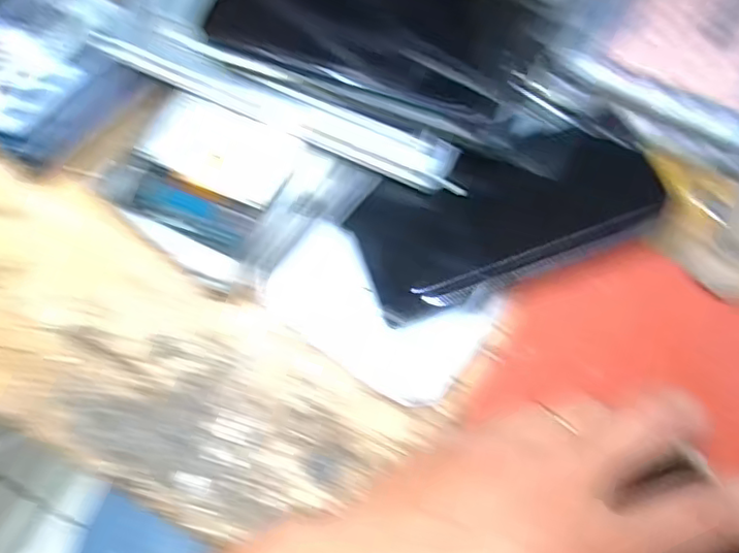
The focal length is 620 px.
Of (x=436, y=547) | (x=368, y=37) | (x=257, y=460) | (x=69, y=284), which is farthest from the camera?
(x=368, y=37)

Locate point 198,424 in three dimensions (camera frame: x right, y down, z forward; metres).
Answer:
(-0.079, 0.068, 0.286)

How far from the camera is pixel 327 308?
0.983ft

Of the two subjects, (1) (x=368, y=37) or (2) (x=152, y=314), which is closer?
(2) (x=152, y=314)

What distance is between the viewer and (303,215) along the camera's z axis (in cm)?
31.1

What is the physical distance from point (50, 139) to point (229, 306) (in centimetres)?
13.4

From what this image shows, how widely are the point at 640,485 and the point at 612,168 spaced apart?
22.8 cm

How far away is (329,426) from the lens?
0.29 meters

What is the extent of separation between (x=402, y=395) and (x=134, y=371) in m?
0.13

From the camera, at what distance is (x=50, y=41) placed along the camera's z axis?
1.095ft

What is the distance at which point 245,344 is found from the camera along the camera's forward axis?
295mm

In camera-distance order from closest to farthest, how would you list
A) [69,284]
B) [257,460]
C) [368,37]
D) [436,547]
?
[436,547], [257,460], [69,284], [368,37]

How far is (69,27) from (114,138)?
7.5cm

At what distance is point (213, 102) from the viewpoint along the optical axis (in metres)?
0.32

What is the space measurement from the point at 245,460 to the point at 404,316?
10.0 cm

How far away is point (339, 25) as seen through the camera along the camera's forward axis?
358 mm

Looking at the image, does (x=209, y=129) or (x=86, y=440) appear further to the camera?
(x=209, y=129)

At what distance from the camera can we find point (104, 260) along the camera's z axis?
31.1 centimetres

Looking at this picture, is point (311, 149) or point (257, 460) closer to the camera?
point (257, 460)

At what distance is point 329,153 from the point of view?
1.041ft

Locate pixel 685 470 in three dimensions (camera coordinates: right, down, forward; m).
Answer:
(0.112, 0.069, 0.218)

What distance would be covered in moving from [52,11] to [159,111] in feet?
0.31

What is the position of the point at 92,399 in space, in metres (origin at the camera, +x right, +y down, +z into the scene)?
(-0.130, 0.058, 0.290)
